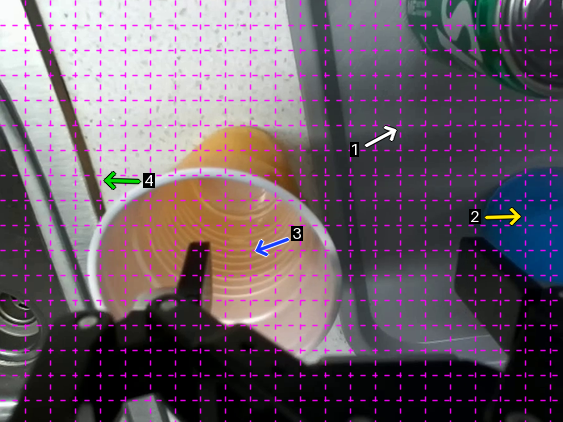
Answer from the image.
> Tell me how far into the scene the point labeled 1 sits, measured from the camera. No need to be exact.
~26 cm
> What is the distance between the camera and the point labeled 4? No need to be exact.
~27 cm
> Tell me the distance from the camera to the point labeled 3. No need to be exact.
~25 cm
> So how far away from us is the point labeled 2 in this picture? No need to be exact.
~24 cm
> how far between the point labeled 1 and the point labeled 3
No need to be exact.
~10 cm
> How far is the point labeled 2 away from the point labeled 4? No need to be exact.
~23 cm
